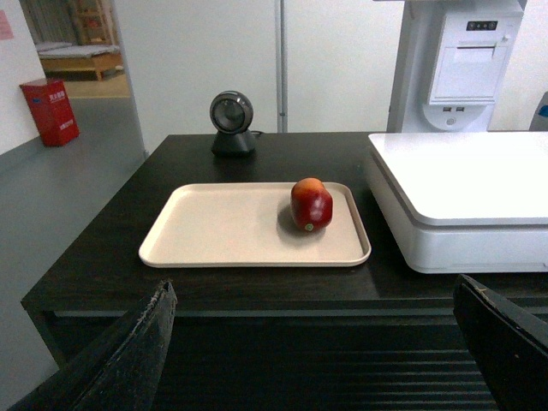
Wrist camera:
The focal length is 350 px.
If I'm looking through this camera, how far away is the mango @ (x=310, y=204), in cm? 46.6
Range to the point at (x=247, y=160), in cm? 73.1
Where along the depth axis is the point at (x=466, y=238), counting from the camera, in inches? 14.6
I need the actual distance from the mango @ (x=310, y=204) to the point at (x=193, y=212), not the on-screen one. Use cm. 19.8
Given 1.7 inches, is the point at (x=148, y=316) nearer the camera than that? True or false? False.
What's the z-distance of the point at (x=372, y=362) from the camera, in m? 0.415
